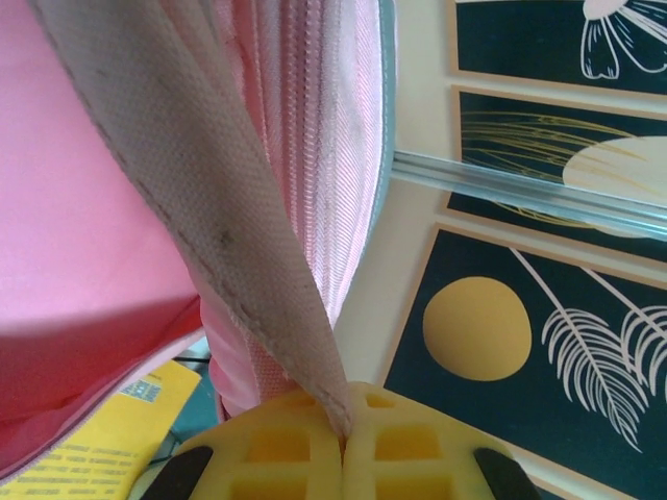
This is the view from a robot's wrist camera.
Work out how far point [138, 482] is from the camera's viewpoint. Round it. Point [138, 482] appears at a camera distance of 36 cm.
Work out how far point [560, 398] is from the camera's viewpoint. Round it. Point [560, 398] appears at a camera distance of 64 cm.
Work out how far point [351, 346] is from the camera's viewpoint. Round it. Point [351, 346] appears at a camera distance of 76 cm.
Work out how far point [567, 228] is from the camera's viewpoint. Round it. Point [567, 228] appears at a camera distance of 70 cm.
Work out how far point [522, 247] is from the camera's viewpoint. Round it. Point [522, 247] appears at a camera distance of 72 cm.
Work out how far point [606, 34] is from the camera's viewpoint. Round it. Point [606, 34] appears at a camera distance of 40 cm.
